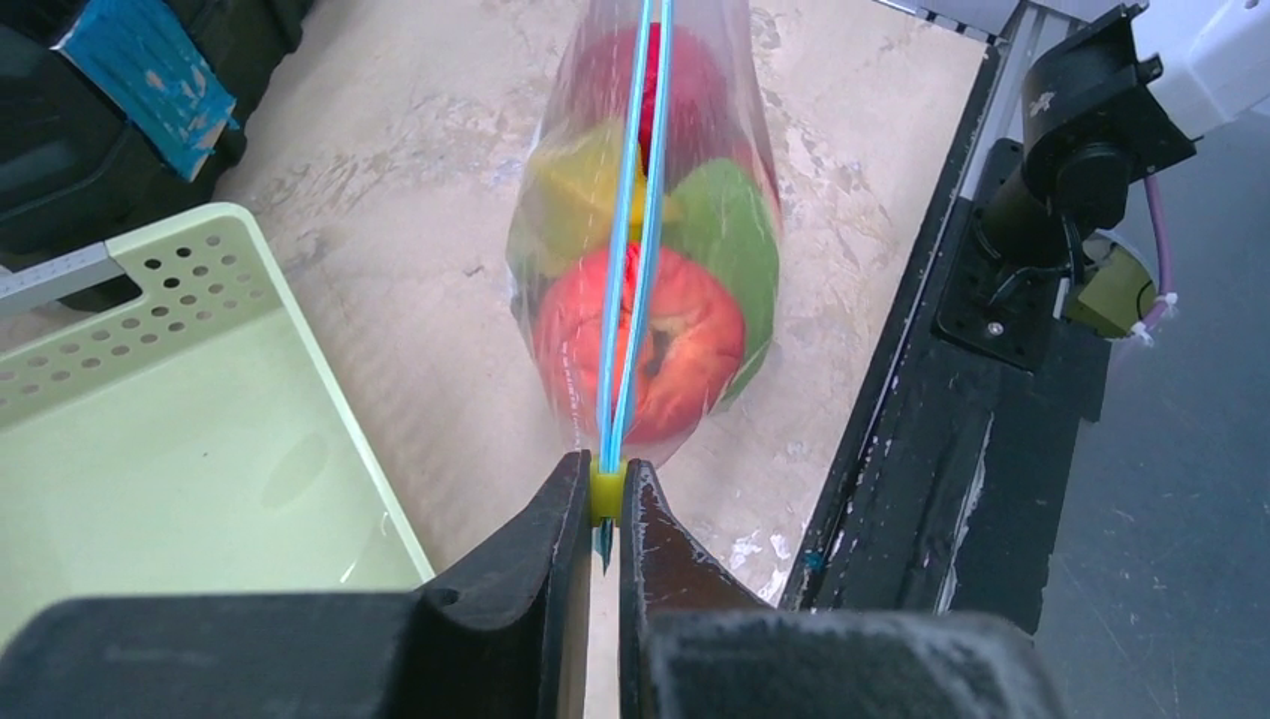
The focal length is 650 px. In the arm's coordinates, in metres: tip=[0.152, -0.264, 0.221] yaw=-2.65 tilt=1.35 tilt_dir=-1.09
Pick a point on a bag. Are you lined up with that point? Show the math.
Bag: at (703, 337)
Going straight down, the gripper lands at: (611, 469)
Offset right in the picture ≈ 0.026 m
Offset up in the picture ≈ 0.048 m
Picture right, in the arm's axes = (cos(yaw), sin(yaw)) = (cos(-2.65), sin(-2.65)) = (-0.882, -0.472)
Picture up, in the arm's axes = (-sin(yaw), cos(yaw)) = (0.472, -0.882)
Move = offset right × picture right + offset up × picture up = 0.026 × (-0.882, -0.472) + 0.048 × (0.472, -0.882) = (0.000, -0.055) m
Goal = tip + move = (0.152, -0.264) + (0.000, -0.055) = (0.152, -0.319) m
Length of the move = √(0.000² + (-0.055)²) = 0.055 m
Lined up (within 0.02 m)? 0.055 ≥ 0.02, so no
